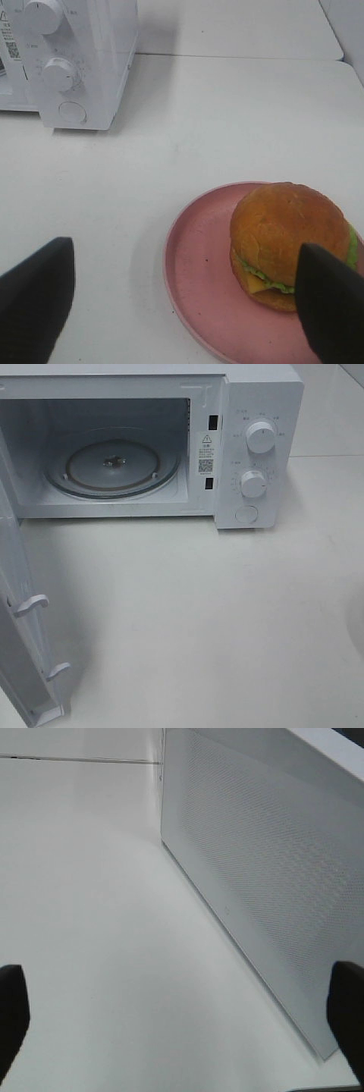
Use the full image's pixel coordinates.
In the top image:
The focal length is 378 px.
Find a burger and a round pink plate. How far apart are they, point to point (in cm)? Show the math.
Burger: at (290, 238), depth: about 30.6 cm
Round pink plate: at (197, 281), depth: about 37.9 cm
Gap in the image plane: about 9.3 cm
Depth gap = 37.9 - 30.6 = 7.3 cm
Straight-line distance = sqrt(gap in the image plane^2 + depth gap^2) = sqrt(9.3^2 + 7.3^2) = 11.8 cm
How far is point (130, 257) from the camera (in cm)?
40.5
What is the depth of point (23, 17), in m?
0.412
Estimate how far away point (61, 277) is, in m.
0.104
